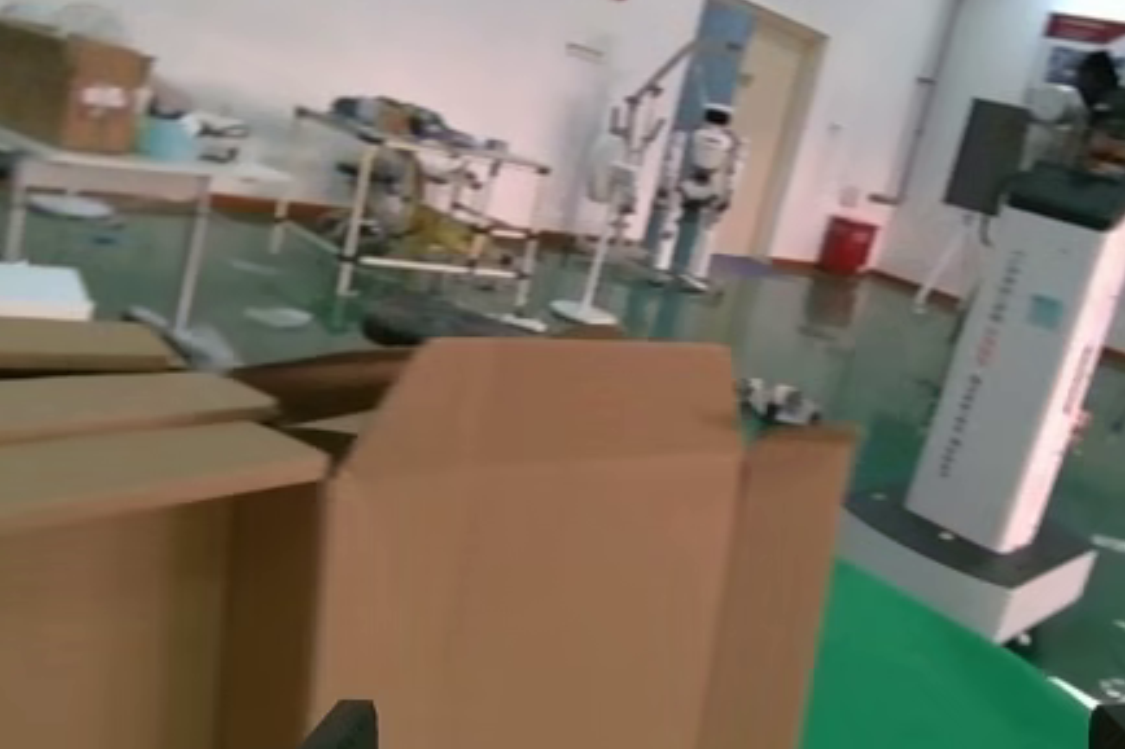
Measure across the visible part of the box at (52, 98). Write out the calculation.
True size ≈ 27.4 cm
Edges: (42, 140), (68, 37)
Size in pixels = √((68 − 42)² + (140 − 37)²) = 106 px
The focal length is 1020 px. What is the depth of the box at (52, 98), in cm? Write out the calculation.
Depth = focal length × true size / size in pixels = 1020 × 27.4 / 106 = 263.7 cm
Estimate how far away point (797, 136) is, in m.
7.686
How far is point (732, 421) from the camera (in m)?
0.415
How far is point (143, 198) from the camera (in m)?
4.839
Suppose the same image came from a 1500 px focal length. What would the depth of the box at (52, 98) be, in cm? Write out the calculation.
Depth = focal length × true size / size in pixels = 1500 × 27.4 / 106 = 387.7 cm
